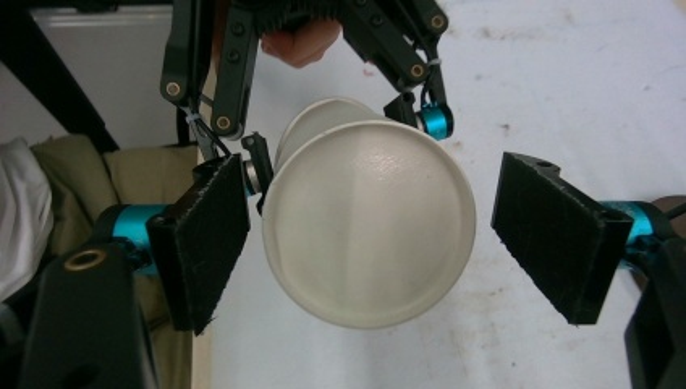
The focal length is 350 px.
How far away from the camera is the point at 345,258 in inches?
3.98

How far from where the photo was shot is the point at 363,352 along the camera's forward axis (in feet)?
0.763

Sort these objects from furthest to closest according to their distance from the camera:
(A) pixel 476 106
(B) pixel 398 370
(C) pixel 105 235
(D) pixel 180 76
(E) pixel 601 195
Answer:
(A) pixel 476 106
(E) pixel 601 195
(B) pixel 398 370
(D) pixel 180 76
(C) pixel 105 235

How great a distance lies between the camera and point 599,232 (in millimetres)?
63

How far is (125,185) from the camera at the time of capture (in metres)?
0.376

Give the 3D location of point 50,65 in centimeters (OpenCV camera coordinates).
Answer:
(-33.4, -14.7, 40.0)

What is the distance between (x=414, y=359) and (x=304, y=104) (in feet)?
0.740

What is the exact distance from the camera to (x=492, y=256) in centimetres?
26.2

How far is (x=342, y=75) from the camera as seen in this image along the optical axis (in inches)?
13.28

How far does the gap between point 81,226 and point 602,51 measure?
1.797ft

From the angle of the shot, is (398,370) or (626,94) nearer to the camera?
(398,370)

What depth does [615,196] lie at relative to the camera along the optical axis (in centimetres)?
28.5

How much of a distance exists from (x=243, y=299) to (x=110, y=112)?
103.9 cm

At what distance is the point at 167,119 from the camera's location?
1.019 meters

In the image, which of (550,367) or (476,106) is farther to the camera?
(476,106)

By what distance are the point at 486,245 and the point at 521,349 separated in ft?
0.240

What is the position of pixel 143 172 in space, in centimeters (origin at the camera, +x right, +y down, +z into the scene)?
(-22.1, -2.4, 38.8)

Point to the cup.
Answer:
(368, 235)
